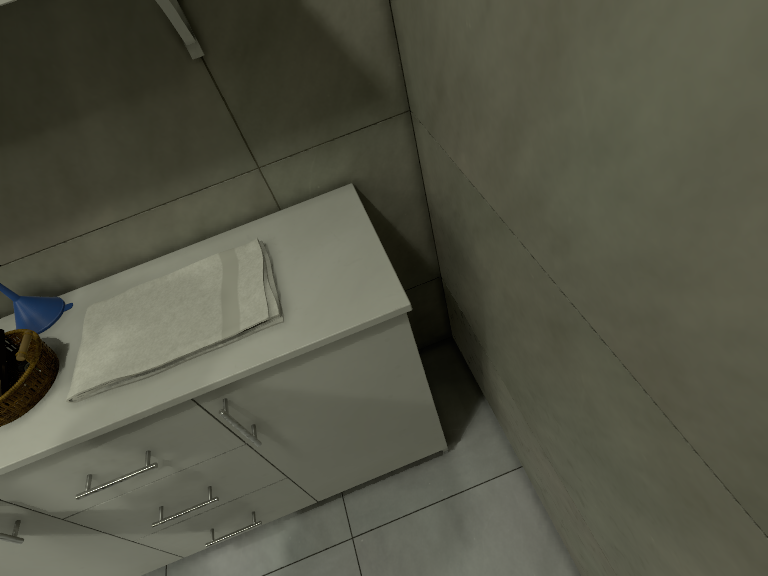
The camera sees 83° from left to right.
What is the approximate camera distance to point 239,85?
2.897 feet

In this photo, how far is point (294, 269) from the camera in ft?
3.131

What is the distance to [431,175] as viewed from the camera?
1075 millimetres

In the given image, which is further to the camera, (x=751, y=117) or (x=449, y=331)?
(x=449, y=331)

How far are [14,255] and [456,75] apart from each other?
1.024 meters

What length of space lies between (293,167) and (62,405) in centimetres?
68.6

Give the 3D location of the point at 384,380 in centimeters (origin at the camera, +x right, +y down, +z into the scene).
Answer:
(0.1, 21.2, 100.4)

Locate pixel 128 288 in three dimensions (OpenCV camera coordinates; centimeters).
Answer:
(-60.8, 0.1, 104.1)

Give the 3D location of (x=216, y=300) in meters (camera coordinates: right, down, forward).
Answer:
(-0.351, 0.026, 0.917)

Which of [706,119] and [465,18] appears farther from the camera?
[465,18]

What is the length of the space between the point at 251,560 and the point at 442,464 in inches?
26.59

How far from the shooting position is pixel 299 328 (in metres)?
0.844

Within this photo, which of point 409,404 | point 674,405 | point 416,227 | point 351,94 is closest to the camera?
point 674,405

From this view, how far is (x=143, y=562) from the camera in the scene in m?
1.293

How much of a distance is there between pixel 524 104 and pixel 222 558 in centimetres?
156.2

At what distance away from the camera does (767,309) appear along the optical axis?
1.001 ft

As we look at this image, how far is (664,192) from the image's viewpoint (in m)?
0.356

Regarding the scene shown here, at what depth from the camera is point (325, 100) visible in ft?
3.136

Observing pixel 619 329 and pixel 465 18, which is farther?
pixel 465 18

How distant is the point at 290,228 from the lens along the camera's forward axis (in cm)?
105.1

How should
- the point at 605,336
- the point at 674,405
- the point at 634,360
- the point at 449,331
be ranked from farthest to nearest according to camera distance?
the point at 449,331
the point at 605,336
the point at 634,360
the point at 674,405

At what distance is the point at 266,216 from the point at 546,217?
742 millimetres

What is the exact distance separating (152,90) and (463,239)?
707 millimetres
